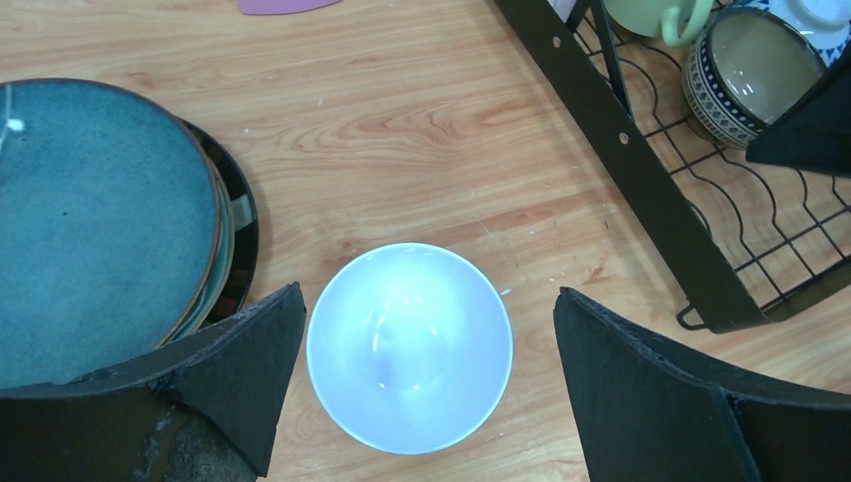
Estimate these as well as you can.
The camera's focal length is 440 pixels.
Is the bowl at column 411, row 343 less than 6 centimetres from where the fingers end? Nope.
